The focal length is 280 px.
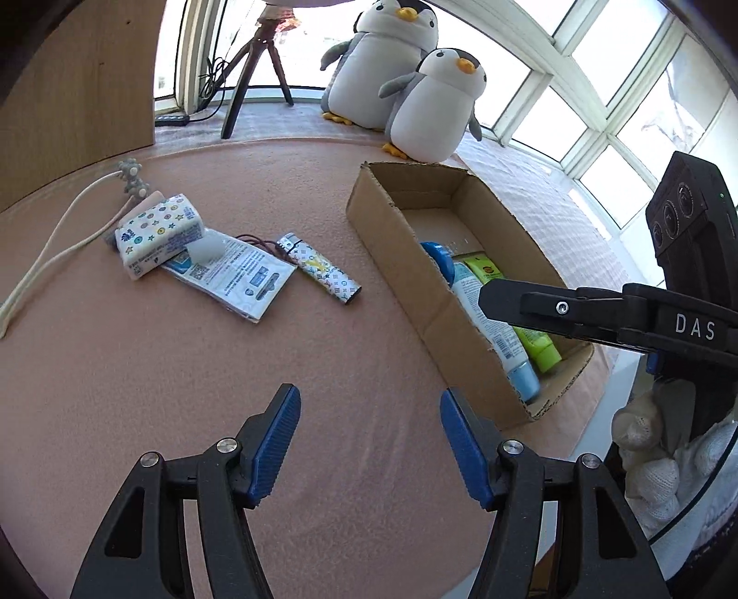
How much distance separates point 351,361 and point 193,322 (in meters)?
0.122

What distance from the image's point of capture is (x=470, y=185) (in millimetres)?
322

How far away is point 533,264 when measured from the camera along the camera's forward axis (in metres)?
0.286

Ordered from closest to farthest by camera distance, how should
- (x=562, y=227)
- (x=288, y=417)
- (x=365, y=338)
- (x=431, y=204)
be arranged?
(x=288, y=417) < (x=365, y=338) < (x=431, y=204) < (x=562, y=227)

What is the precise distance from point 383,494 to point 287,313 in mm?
149

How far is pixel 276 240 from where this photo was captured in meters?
0.241

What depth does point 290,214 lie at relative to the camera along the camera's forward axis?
0.862 ft

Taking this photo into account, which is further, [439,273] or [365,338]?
[365,338]

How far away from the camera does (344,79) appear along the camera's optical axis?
357mm

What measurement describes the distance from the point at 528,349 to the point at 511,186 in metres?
0.464

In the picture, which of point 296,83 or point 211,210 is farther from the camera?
point 296,83

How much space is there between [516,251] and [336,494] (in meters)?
0.308

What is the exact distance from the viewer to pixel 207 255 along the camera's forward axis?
19.4cm

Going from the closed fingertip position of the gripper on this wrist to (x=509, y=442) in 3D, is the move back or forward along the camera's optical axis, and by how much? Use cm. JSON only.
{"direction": "back", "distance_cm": 5.8}

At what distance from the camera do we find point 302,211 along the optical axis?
270 mm

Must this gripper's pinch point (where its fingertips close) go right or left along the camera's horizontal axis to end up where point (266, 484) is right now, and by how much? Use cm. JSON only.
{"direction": "left", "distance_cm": 3.1}

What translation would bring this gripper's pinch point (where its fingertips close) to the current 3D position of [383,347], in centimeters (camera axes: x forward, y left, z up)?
(9.2, -1.1, 0.9)

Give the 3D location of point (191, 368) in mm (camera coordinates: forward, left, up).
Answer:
(163, 122, -37)

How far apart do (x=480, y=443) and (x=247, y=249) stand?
213mm

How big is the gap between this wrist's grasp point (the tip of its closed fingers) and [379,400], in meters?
0.074

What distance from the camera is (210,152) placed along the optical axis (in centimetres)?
27.7

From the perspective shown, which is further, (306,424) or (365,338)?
(365,338)

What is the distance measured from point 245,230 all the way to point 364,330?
0.469 ft

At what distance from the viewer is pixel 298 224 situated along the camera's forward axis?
0.259m

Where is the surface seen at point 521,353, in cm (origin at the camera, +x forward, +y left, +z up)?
(21.8, -12.9, -3.4)

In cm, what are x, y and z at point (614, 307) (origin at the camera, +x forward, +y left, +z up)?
(7.0, -8.3, 0.3)

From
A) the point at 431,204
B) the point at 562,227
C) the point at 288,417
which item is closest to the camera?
the point at 288,417
